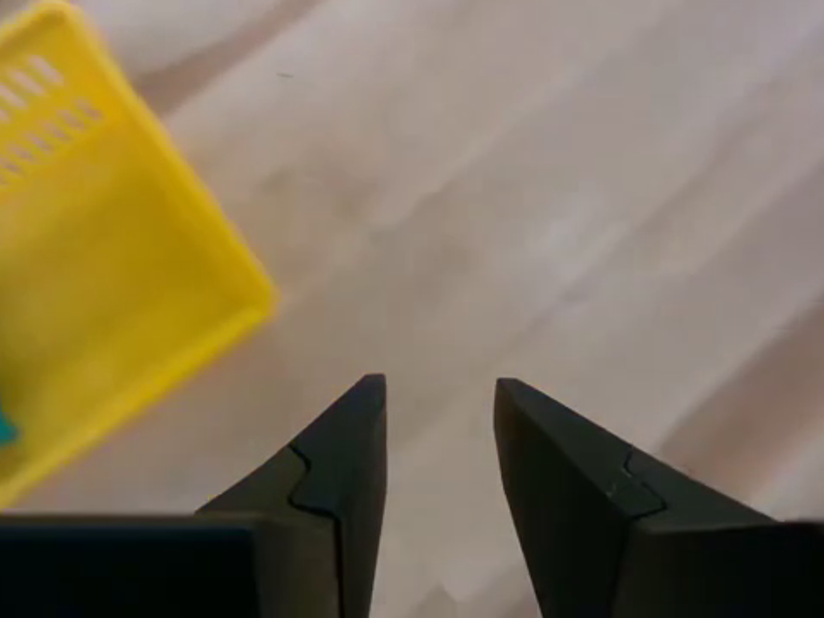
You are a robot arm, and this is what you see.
(1) So is the glossy yellow perforated plastic tray at <26, 203> left of the fingers, or right of them?
Solution: left
(2) After a 7.3 centimetres push forward along its pointing axis, is the end effector still shy of the glossy yellow perforated plastic tray at <26, 203>? Reply YES or NO.
Solution: YES
